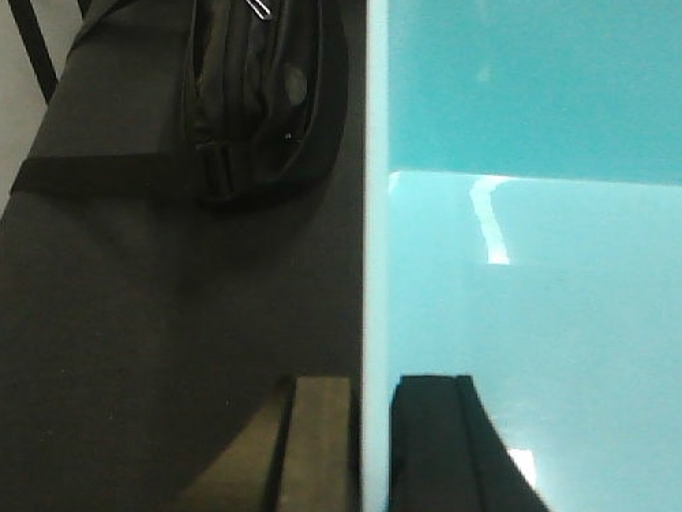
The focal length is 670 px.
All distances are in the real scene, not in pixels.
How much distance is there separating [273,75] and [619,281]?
0.40 metres

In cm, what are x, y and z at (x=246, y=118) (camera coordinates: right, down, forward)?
(-7.7, -11.2, 54.1)

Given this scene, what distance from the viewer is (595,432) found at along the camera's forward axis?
0.652ft

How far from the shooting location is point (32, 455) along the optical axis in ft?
1.39

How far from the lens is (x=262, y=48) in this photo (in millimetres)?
556

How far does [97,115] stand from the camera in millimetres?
564

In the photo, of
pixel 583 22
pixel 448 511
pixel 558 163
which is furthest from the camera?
pixel 558 163

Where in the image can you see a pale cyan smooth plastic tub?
[596,339]

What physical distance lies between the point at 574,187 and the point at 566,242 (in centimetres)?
2.2

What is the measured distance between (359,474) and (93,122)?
0.54 m

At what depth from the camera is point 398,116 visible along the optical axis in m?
0.21

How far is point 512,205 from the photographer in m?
0.23

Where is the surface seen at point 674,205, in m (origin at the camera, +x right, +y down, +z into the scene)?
(0.115, -0.017, 0.226)

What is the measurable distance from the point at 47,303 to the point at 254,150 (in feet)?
0.64

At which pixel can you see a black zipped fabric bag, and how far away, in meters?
(262, 64), 0.551 meters

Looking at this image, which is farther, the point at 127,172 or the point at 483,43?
the point at 127,172

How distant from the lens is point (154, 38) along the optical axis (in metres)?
0.56

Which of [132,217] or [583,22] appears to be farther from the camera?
[132,217]

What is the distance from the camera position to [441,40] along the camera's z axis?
191 millimetres
